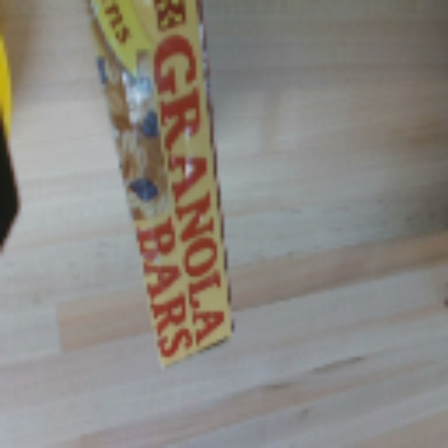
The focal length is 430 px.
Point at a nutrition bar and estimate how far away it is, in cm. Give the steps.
Location: (173, 183)
Opposite edges: (124, 182), (214, 171)
Size in pixels = √((214 − 124)² + (182 − 171)²) = 91 px
Physical size ≈ 3.3 cm
Distance from the camera = focal length × physical size / size in pixels = 430 × 3.3 / 91 = 15.6 cm
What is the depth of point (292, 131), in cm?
31.3
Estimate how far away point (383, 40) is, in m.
0.306
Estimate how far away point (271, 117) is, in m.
0.303
